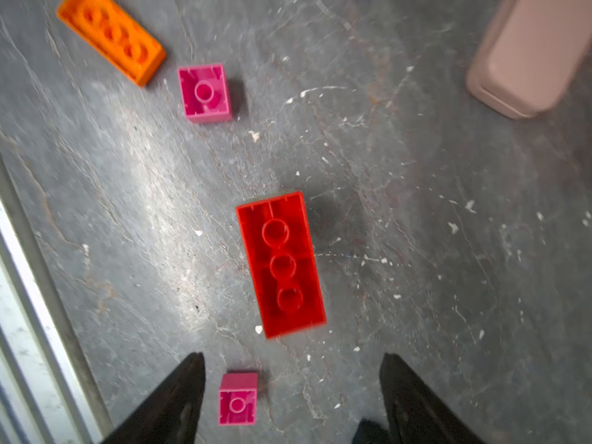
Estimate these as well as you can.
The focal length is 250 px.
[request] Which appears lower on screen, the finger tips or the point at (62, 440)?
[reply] the point at (62, 440)
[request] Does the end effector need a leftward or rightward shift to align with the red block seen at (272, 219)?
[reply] left
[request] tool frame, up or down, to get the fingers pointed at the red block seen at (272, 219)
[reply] up
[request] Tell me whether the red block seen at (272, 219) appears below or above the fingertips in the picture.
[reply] above
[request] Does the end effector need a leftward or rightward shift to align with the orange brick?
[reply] left
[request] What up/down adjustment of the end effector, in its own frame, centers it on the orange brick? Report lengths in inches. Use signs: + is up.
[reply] 5.1
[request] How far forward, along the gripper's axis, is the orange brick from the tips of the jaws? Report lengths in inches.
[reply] 5.9
